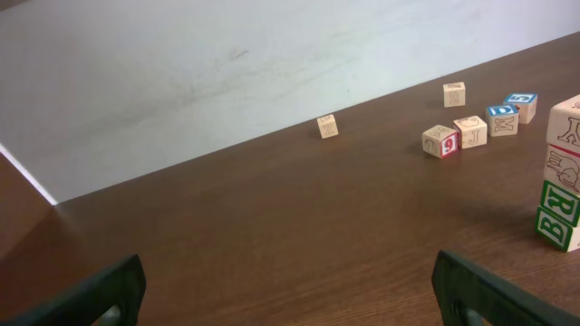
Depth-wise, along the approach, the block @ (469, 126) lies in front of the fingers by 28.1 cm.
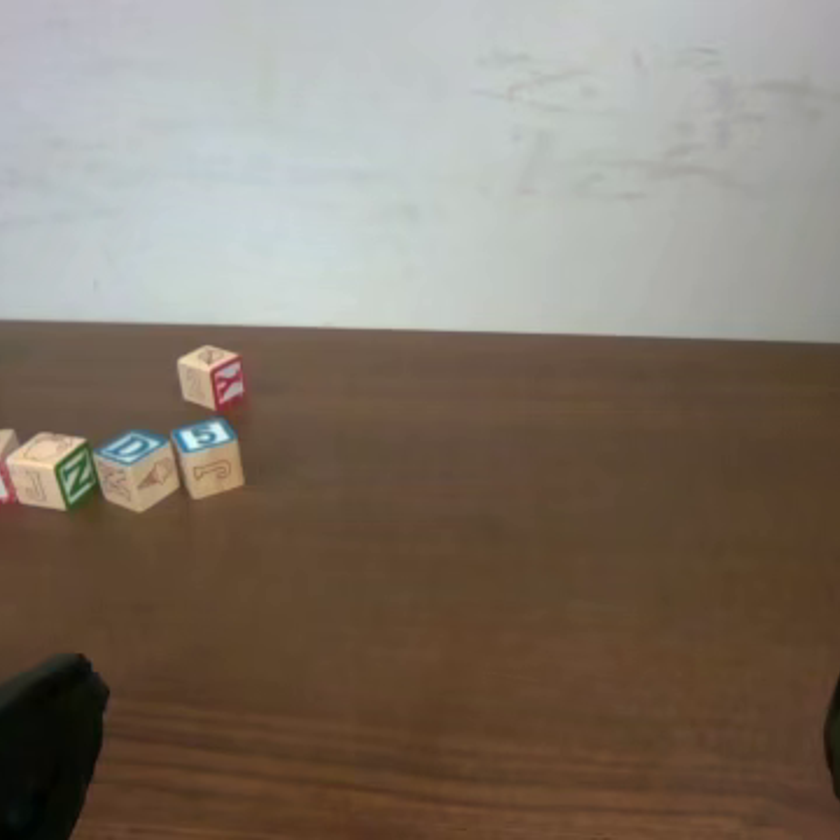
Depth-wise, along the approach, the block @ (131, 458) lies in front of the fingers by 28.2 cm.
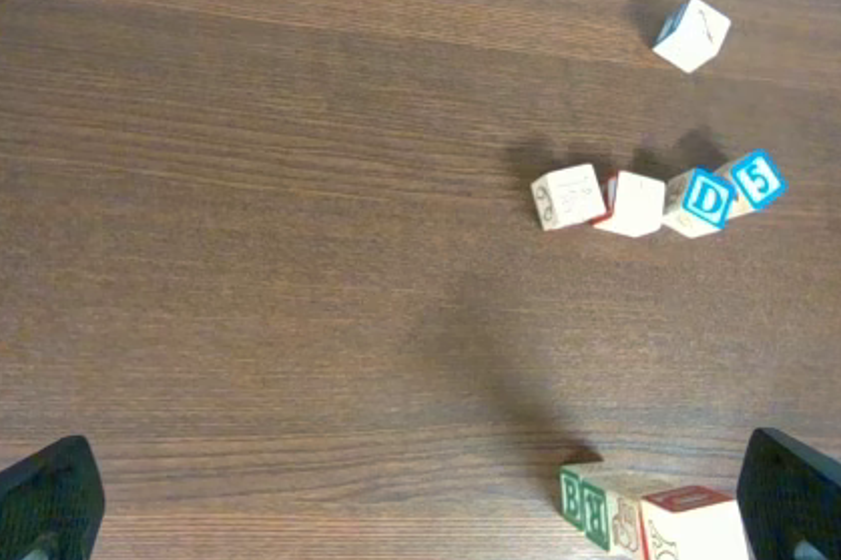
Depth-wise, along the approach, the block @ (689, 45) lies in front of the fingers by 36.3 cm.
